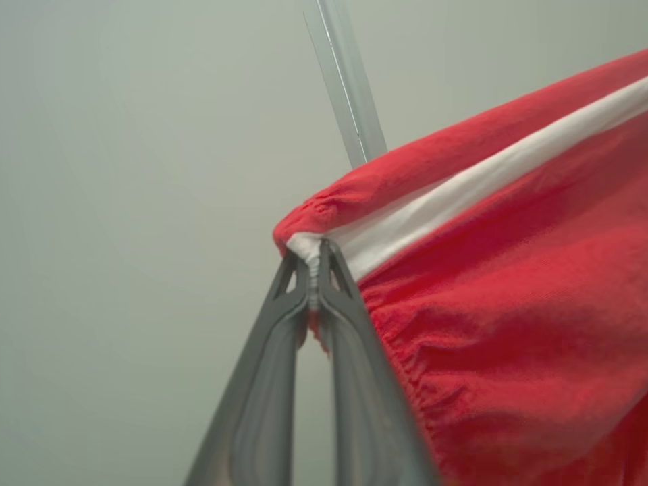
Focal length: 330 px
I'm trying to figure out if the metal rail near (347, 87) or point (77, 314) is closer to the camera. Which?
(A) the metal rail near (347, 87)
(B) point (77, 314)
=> (B) point (77, 314)
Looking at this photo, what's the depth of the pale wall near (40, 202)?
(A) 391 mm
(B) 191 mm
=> (A) 391 mm
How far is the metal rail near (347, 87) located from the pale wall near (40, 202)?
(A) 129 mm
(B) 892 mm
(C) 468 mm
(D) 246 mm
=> (C) 468 mm
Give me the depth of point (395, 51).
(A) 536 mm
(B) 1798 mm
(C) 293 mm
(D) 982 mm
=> (A) 536 mm
